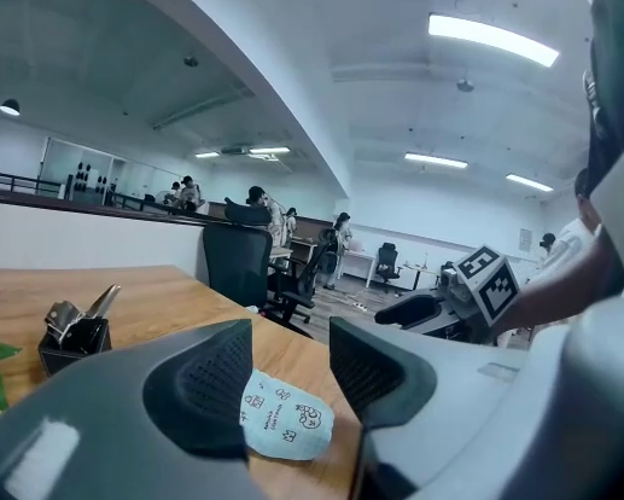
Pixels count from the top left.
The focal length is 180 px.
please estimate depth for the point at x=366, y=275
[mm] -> 4263 millimetres
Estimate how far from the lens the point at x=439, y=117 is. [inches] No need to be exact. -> 91 inches
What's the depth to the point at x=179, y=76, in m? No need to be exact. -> 1.85 metres
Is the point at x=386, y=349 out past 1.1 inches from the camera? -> yes
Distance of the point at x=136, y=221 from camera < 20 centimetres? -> no
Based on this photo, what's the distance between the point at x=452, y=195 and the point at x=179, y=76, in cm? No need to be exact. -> 631 centimetres
